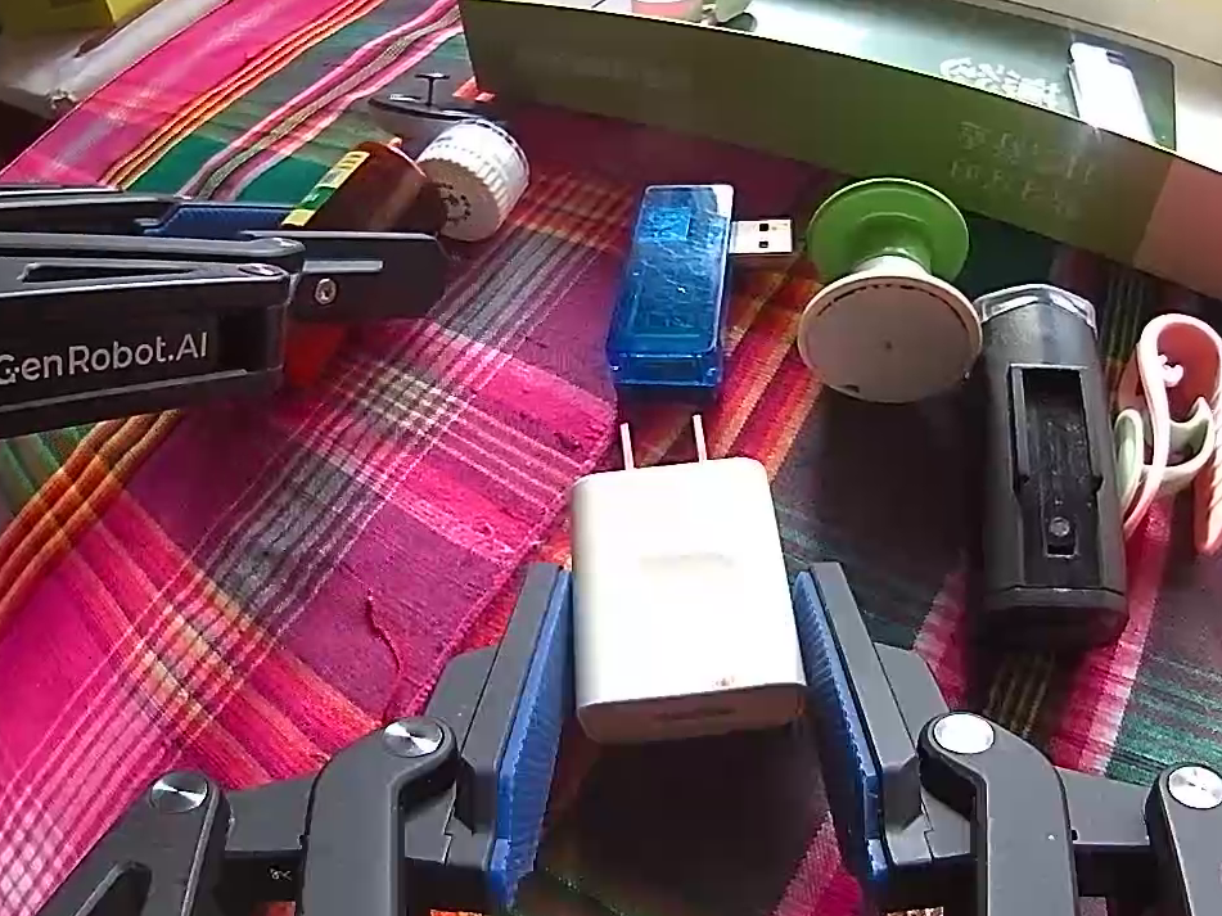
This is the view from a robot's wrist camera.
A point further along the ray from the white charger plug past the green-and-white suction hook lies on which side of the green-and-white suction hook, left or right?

Right.

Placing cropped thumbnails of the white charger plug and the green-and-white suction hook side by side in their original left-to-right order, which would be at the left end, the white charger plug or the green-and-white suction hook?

The white charger plug.

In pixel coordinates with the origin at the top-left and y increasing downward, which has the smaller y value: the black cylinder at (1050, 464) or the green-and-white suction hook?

The green-and-white suction hook.

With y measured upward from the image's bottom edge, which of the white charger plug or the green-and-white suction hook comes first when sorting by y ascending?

The white charger plug.

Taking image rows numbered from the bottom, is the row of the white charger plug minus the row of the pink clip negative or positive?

Negative.

